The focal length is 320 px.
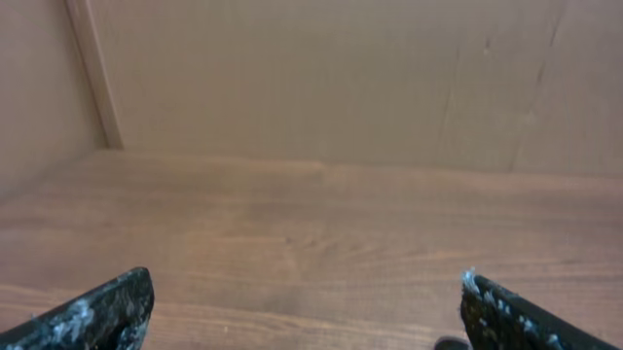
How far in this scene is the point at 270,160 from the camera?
0.651m

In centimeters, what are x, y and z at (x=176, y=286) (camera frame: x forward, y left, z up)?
(35.6, 15.4, -12.5)

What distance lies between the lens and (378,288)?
1.161 feet

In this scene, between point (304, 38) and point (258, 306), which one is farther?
point (304, 38)

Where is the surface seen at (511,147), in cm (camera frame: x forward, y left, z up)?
(59.6, -37.8, 5.4)

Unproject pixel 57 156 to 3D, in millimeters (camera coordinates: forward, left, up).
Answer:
(623, 507, 39)

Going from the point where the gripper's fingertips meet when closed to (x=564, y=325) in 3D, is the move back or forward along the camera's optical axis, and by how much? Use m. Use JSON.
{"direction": "back", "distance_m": 0.031}

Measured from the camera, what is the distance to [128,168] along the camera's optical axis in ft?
2.028

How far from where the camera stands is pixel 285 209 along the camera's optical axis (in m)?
0.494

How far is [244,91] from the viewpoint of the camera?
23.91 inches

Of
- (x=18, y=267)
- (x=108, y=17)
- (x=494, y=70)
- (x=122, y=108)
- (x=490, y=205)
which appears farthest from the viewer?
(x=122, y=108)

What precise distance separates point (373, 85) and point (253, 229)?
1.096 feet

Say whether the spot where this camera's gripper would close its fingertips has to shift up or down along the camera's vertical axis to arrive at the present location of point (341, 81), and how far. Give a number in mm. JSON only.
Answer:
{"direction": "up", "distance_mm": 206}

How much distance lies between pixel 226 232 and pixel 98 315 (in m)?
0.382

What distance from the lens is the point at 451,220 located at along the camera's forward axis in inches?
18.43

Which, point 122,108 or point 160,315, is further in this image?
point 122,108

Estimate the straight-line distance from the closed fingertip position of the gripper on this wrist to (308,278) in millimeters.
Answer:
285

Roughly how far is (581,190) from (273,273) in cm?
55.2

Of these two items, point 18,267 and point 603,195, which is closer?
point 18,267

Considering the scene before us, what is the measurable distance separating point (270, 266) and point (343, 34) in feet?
1.312

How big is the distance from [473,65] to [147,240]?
583mm

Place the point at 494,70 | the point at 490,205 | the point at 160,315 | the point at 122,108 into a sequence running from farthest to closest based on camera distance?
1. the point at 122,108
2. the point at 494,70
3. the point at 490,205
4. the point at 160,315

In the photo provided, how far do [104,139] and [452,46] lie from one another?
2.405 ft

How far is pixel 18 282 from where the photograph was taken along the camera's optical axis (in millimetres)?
360

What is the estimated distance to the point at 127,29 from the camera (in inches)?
22.89

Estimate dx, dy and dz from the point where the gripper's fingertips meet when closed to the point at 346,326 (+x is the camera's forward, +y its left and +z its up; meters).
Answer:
(0.216, -0.034, -0.115)

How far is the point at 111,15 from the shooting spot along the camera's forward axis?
1.878ft
